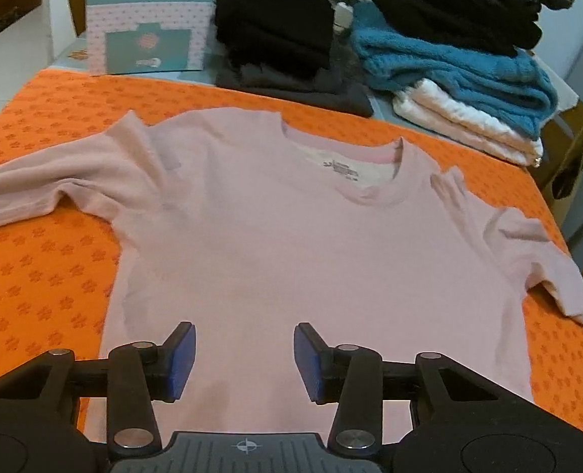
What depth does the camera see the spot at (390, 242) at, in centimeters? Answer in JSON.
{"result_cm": 35.4}
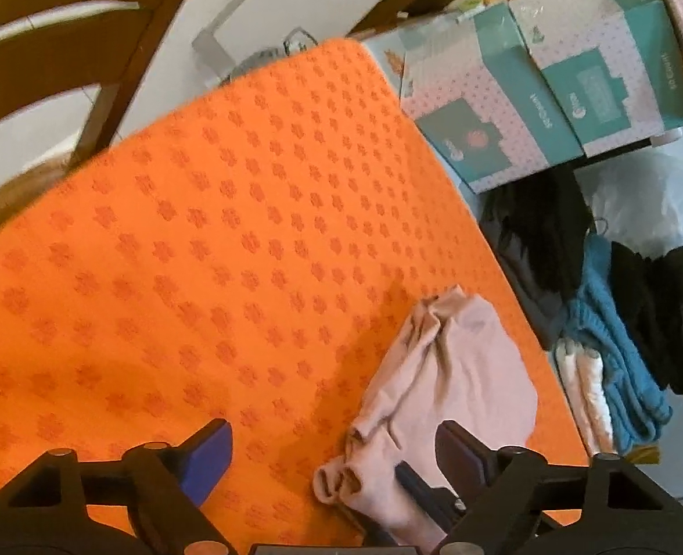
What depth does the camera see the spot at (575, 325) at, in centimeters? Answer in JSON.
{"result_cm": 59.4}
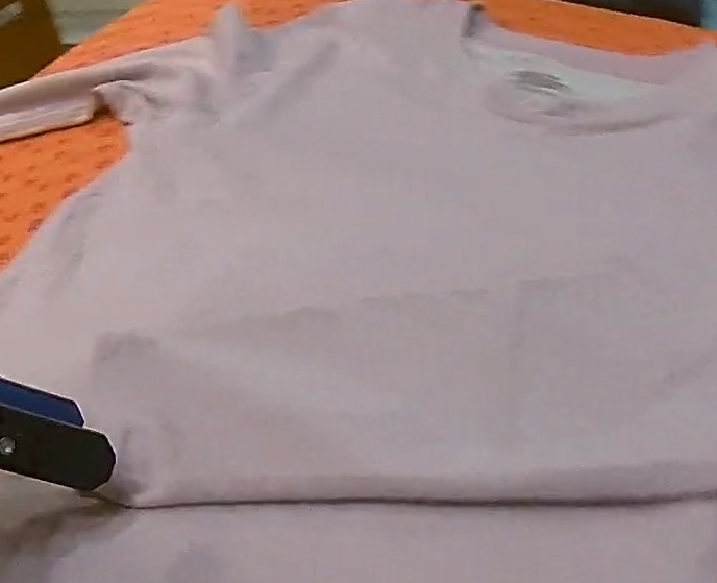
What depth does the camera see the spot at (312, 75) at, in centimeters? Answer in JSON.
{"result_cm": 47.7}
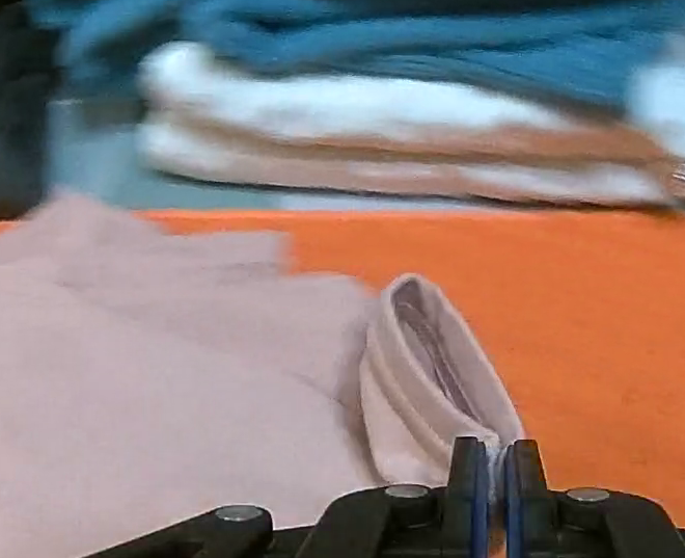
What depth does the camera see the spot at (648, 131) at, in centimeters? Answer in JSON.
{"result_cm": 31.7}
